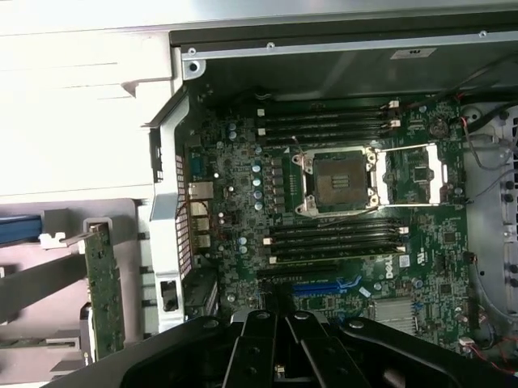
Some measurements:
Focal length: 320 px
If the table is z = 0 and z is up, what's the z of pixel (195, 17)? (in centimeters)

approx. 17.0 centimeters

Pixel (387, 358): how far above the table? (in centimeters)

approx. 27.6 centimeters

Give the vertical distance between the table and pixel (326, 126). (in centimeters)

approx. 1.7 centimeters

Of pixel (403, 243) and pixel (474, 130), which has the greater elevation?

pixel (403, 243)

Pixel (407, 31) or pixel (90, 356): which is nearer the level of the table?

pixel (90, 356)

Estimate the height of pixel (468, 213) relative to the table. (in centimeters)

approx. 0.0 centimeters

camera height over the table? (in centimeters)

approx. 36.6 centimeters

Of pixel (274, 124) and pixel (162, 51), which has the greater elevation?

pixel (162, 51)

